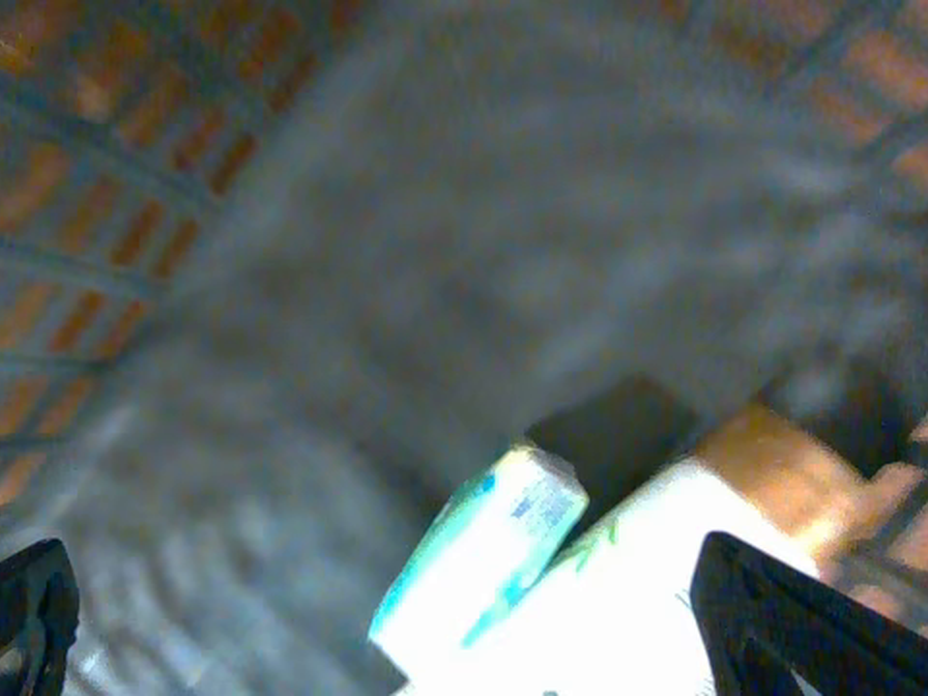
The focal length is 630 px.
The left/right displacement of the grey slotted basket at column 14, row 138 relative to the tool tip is 9.1 cm to the left.
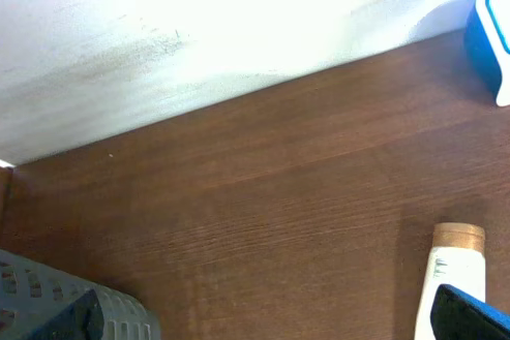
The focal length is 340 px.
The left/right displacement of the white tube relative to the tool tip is 18.8 cm to the right.
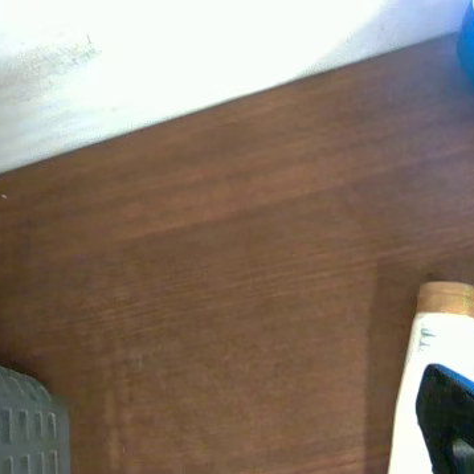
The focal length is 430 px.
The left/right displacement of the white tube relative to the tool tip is 18.7 cm to the right.
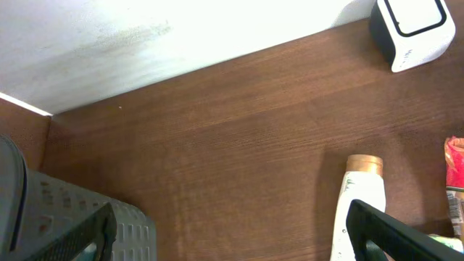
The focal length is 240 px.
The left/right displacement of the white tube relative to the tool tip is 18.5 cm to the right.
